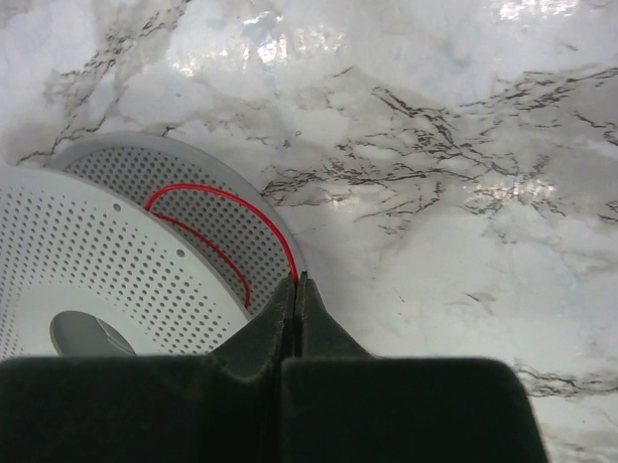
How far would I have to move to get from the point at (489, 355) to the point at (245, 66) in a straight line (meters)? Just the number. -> 0.20
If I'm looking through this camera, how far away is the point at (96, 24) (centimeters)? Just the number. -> 19
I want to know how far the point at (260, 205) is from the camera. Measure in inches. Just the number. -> 8
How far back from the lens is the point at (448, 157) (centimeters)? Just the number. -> 17
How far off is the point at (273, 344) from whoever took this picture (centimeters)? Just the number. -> 9
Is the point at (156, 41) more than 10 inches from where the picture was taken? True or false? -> False.
